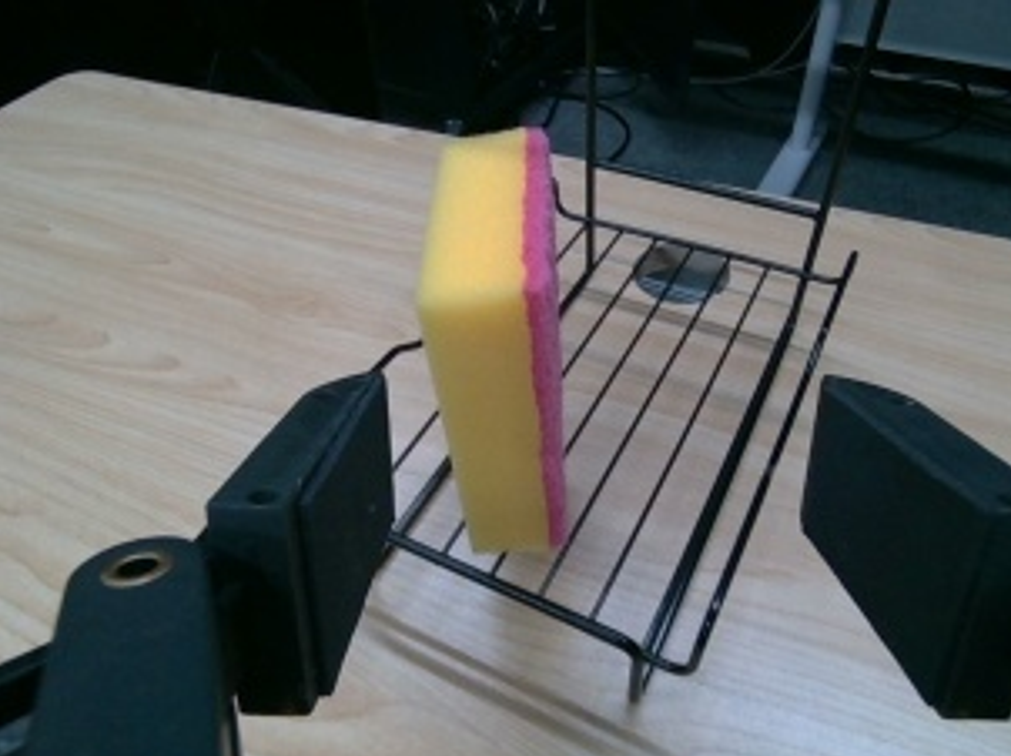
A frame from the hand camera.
Determine whether the yellow-and-pink sponge is wider than 1 cm.

Yes.

Depth estimate for the yellow-and-pink sponge, please.

16.3 cm.

Before I go further, how long is the yellow-and-pink sponge?

12.2 cm.

